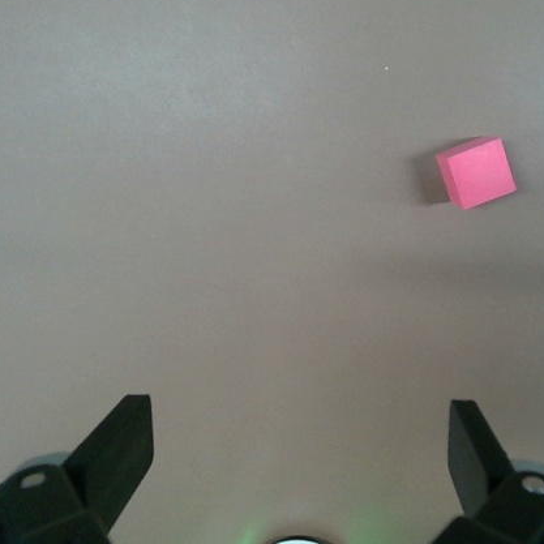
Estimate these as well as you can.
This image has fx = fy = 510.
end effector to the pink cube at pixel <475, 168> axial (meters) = 0.377
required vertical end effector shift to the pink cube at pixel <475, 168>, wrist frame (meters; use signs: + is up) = +0.101
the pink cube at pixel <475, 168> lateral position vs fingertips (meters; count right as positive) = +0.159
